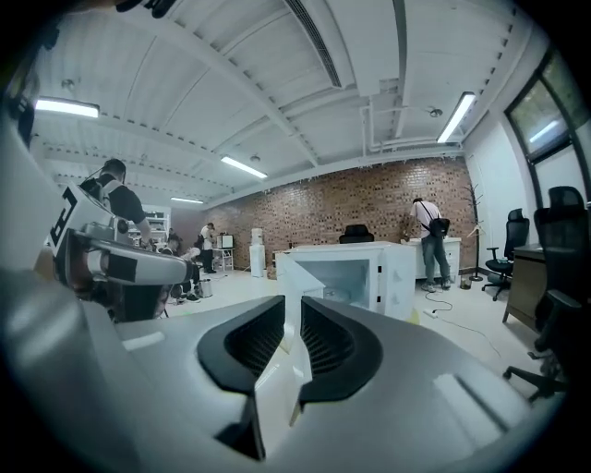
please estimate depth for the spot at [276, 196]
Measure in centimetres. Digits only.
379.7

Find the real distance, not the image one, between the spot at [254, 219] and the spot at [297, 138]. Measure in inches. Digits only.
105.1

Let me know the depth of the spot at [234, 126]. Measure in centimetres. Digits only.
188.6

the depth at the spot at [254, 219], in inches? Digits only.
164.7

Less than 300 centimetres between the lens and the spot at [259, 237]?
no

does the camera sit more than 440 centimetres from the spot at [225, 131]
no

